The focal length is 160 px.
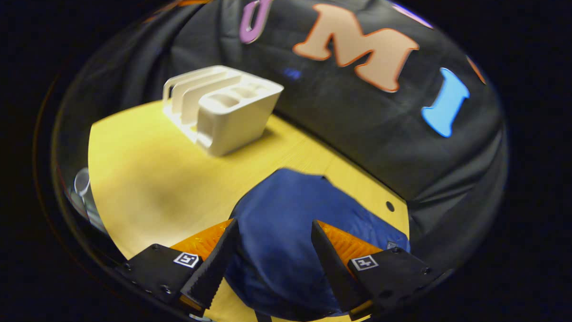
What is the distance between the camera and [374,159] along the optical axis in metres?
0.519

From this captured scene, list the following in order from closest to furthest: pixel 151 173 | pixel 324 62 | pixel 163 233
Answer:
1. pixel 163 233
2. pixel 151 173
3. pixel 324 62

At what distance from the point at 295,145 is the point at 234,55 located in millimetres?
525

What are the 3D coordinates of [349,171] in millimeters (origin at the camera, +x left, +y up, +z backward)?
(-226, -44, -504)

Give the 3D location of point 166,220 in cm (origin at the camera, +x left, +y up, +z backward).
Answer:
(21.8, -12.4, -19.4)

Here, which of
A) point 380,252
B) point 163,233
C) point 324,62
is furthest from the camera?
point 324,62

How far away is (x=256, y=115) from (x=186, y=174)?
23.8cm

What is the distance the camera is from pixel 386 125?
42.1 cm

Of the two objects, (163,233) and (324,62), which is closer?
(163,233)

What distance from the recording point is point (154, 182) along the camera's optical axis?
9.26 inches

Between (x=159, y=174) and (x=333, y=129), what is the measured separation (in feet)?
1.867

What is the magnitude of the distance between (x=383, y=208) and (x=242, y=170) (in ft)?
1.546

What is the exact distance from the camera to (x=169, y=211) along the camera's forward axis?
0.209 metres

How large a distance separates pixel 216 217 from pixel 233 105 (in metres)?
0.293

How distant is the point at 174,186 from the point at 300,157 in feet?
1.182

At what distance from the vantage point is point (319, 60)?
1.266 ft

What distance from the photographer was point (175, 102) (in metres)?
0.395

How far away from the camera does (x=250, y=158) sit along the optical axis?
0.393m

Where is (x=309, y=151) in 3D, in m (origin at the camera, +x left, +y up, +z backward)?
(-0.081, 0.039, -0.512)

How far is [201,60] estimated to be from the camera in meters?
0.500

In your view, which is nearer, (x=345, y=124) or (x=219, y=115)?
(x=219, y=115)

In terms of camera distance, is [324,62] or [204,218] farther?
[324,62]

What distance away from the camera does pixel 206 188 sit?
0.281 metres
